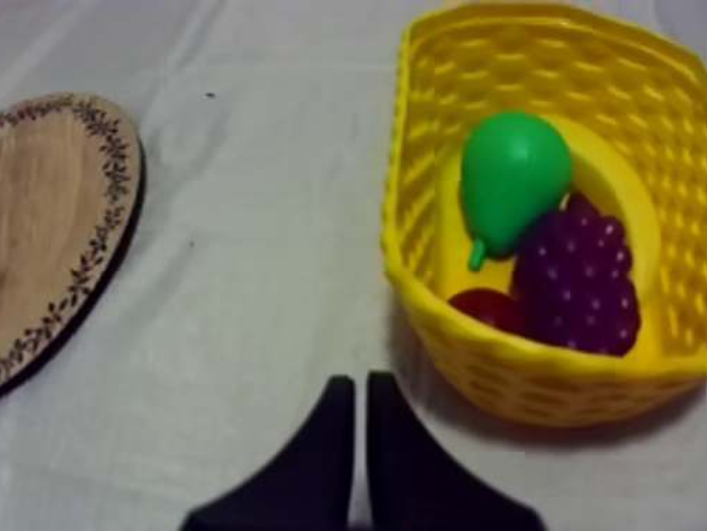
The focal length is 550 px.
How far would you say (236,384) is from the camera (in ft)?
0.916

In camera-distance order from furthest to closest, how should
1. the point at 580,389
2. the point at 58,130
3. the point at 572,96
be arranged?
the point at 58,130, the point at 572,96, the point at 580,389

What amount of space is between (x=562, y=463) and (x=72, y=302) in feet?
0.945

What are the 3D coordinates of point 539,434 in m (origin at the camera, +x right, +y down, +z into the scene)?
(0.091, 0.083, 0.250)

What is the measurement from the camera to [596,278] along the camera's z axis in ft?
0.796

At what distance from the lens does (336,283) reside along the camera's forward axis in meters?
0.309

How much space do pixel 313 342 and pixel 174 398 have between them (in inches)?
3.22

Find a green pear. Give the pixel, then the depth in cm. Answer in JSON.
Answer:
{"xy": [515, 177], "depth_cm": 27.5}

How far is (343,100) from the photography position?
39.7cm

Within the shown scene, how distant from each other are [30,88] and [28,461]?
38.4 cm

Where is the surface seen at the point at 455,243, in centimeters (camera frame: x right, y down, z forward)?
(5.8, -1.3, 31.0)

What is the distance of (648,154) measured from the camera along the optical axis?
0.302 metres

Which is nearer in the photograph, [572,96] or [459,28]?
[459,28]

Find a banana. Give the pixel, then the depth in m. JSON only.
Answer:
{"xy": [618, 185], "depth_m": 0.296}

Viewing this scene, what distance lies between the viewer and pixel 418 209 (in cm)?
26.8

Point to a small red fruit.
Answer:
[486, 309]

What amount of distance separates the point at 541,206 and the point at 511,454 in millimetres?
128

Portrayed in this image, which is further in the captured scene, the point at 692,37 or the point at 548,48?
the point at 692,37

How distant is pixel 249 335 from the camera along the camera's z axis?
295 millimetres

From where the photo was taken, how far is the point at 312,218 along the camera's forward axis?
1.106 ft
